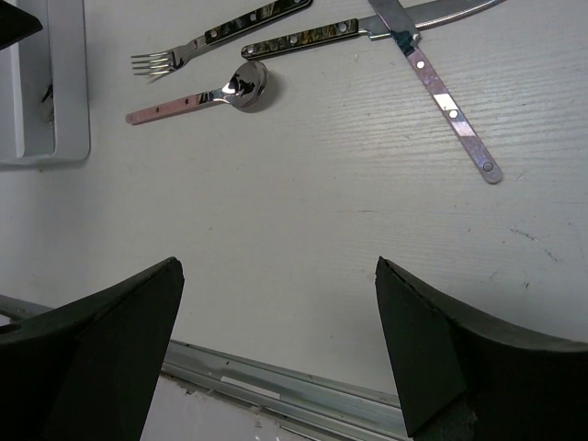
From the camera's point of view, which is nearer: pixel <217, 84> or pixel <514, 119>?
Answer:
pixel <514, 119>
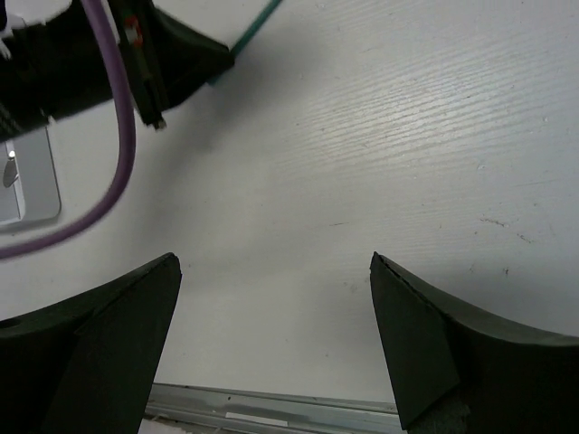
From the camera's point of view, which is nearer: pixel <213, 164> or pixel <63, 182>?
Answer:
pixel <213, 164>
